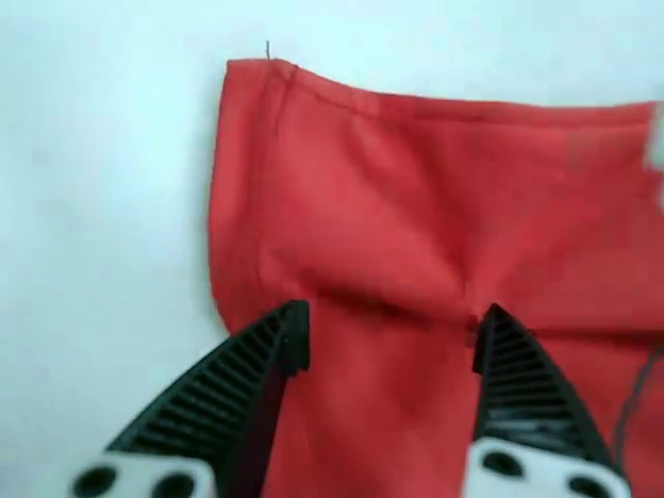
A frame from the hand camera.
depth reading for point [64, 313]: 6.3 in.
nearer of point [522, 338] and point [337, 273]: Point [522, 338].
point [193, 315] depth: 6.1 in.
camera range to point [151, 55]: 6.0 in.
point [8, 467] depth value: 6.5 in.
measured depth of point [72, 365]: 6.3 in.
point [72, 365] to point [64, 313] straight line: 0.7 in.
